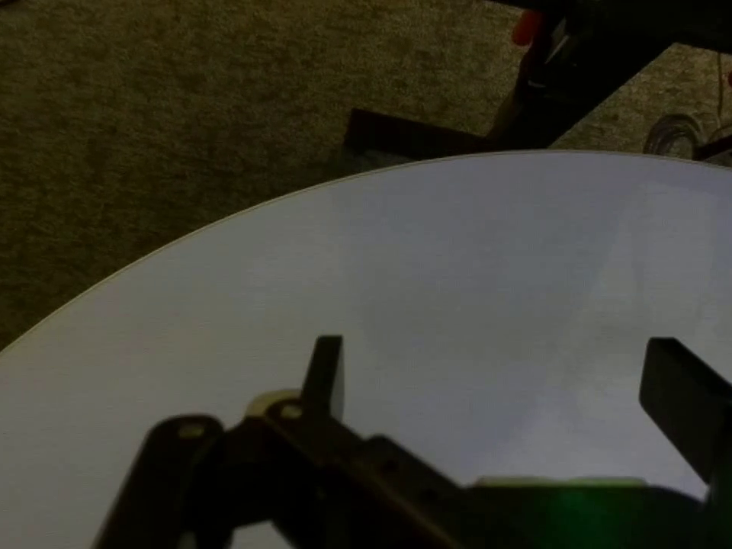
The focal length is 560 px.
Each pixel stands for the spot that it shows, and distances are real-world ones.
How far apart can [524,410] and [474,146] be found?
2.639 ft

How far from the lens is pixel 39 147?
4.091 feet

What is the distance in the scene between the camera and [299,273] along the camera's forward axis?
447 millimetres

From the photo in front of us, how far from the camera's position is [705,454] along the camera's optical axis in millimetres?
127

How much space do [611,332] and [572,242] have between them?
0.254ft

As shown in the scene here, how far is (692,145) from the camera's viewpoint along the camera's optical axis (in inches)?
43.17

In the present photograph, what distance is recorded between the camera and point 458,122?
120.4cm

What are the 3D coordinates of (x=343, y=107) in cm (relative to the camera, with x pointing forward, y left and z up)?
(121.4, 4.8, 36.0)

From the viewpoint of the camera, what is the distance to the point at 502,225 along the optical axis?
17.48 inches

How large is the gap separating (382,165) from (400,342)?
82.1 centimetres

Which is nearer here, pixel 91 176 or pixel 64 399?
pixel 64 399

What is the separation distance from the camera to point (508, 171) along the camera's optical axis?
0.446 m

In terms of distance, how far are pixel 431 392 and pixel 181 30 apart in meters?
1.120

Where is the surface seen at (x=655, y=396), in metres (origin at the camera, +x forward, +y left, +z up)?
(0.151, -0.080, -0.034)

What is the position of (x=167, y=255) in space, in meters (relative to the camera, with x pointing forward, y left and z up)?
(0.452, 0.157, 0.015)

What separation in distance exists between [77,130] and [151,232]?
0.921ft

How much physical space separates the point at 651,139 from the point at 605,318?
33.31 inches

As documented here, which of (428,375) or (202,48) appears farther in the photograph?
(202,48)

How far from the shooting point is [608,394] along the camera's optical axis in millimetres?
435

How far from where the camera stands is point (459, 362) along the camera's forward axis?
439 millimetres

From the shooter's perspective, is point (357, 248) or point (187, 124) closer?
point (357, 248)
